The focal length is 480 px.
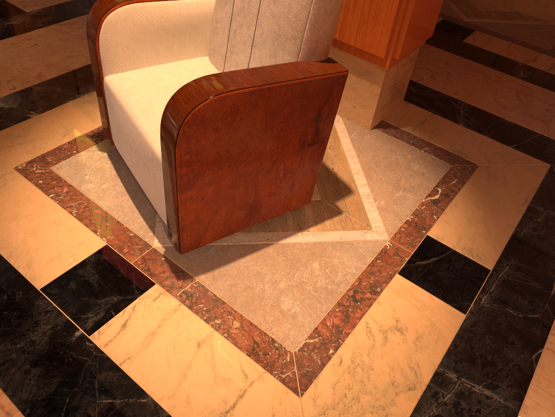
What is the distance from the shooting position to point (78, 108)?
2.13 meters

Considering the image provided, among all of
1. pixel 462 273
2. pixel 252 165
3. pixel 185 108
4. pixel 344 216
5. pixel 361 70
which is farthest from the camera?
pixel 361 70

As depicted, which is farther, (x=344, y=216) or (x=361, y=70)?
(x=361, y=70)

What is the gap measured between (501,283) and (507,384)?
0.37 metres

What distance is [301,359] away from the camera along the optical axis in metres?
1.35

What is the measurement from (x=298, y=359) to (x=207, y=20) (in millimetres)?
1213

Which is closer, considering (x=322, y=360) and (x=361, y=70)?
(x=322, y=360)

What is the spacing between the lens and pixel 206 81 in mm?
1256

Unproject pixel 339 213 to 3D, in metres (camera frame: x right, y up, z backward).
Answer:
(0.23, -0.09, -1.80)

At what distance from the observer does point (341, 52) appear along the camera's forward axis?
2.11m

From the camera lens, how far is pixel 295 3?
4.45 ft

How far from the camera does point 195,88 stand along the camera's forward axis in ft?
4.07

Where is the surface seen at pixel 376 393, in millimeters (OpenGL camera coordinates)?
(268, -550, -1293)

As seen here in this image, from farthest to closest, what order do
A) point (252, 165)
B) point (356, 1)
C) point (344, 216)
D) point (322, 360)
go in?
point (356, 1) → point (344, 216) → point (252, 165) → point (322, 360)

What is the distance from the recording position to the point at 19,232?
159cm

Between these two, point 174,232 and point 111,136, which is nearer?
point 174,232

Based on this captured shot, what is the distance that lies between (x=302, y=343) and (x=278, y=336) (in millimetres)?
71

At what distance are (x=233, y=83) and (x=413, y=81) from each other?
1642 mm

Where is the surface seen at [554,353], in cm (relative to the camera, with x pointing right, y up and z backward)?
(83, -49, -144)

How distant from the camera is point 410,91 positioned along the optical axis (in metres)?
2.53

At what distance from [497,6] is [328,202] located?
2.72m

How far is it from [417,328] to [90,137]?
146cm

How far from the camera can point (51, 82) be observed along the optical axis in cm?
227
